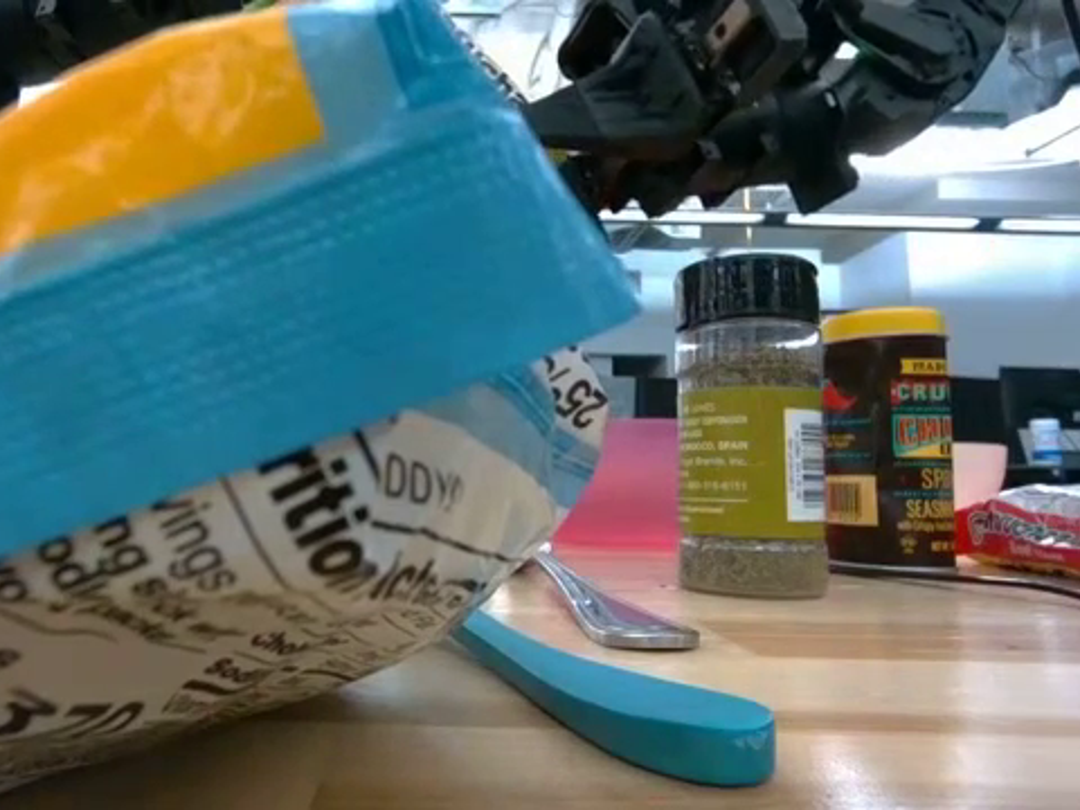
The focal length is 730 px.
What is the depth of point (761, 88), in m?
0.29
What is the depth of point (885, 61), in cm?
36.6
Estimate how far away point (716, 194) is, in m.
0.39
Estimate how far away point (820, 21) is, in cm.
38.0
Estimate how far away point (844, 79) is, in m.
0.40
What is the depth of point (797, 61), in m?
0.28
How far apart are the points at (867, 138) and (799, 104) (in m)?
0.06
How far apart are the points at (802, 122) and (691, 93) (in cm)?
11.0
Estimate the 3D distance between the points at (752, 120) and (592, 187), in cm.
8.0
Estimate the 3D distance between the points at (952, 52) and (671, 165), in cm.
14.7
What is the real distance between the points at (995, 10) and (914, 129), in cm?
7.1
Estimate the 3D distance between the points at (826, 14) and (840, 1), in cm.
0.8
